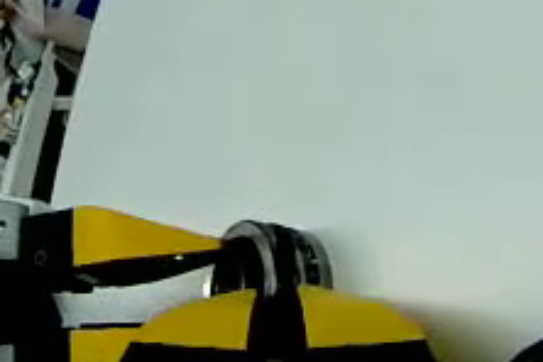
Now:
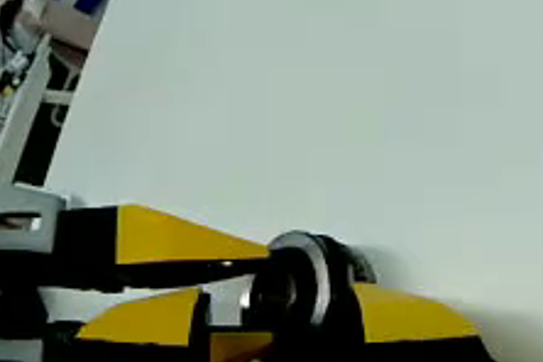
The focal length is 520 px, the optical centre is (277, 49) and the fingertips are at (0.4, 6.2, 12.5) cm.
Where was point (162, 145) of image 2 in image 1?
[148, 143]
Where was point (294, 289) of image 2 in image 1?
[244, 280]
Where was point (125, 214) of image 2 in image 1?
[81, 215]
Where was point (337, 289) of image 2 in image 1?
[283, 278]
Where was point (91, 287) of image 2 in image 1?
[59, 290]
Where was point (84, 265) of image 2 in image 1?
[47, 269]
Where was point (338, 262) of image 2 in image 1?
[285, 249]
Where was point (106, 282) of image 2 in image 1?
[72, 284]
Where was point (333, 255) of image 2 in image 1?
[281, 243]
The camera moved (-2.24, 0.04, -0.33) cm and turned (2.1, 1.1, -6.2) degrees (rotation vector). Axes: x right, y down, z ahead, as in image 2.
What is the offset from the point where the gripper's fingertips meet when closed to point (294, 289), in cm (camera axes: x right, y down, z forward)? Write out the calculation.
In image 1: (244, 280)
Lens distortion: large, but it mostly cancels out here
Without the rotation = (244, 280) rotated by (-2.1, -1.1, 6.2) degrees = (207, 298)
Shift in x = 207 - 294 = -87 px
Pixels from centre = 207 - 277 = -70 px
Depth = (focal length * move right - pixels from centre * move ahead) / shift = (520 * (-2.24) - (-70) * (-0.33)) / (-87) = (-1164.8 - 23.1) / (-87) = -1187.9 / (-87) = 13.7 cm
Right of the camera ~ 0.5 cm
Down from the camera ~ 6.8 cm
Offset = (right, down, depth) - fingertips = (0.5, 6.8, 13.7) - (0.4, 6.2, 12.5) = (0.1, 0.6, 1.2) cm
Between the fingers? maybe
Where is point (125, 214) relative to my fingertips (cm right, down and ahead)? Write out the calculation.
In image 1: (81, 215)
Lens distortion: too large to triangulate
Depth by eye ~ 15.0 cm
Right of the camera ~ -4.7 cm
Down from the camera ~ 5.1 cm
Offset = (right, down, depth) - fingertips = (-4.7, 5.1, 15.0) - (0.4, 6.2, 12.5) = (-5.1, -1.1, 2.5) cm
Between the fingers? no
